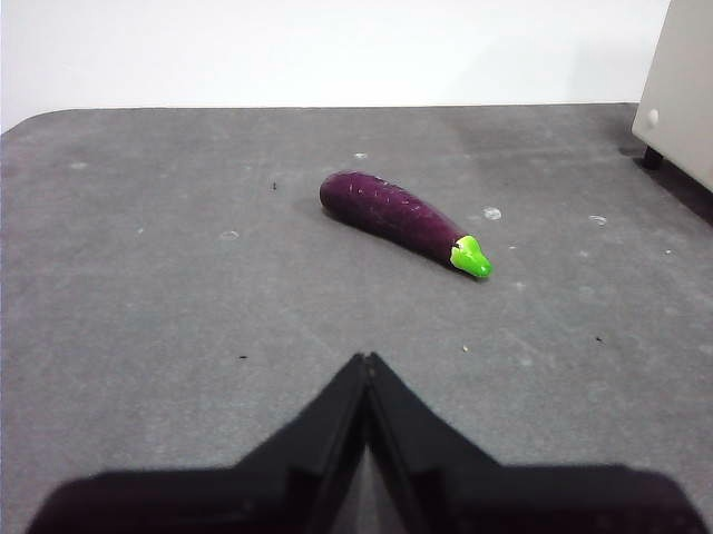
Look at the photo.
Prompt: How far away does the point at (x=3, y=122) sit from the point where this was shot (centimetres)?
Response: It's roughly 71.2 centimetres from the lens.

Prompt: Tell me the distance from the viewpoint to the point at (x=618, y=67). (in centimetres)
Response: It's 74.4 centimetres away.

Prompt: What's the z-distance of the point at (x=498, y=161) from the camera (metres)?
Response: Roughly 0.565 metres.

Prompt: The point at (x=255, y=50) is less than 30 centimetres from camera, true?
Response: no

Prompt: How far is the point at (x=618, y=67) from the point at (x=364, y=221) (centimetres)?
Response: About 55.6 centimetres apart.

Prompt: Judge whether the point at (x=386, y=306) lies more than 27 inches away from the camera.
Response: no

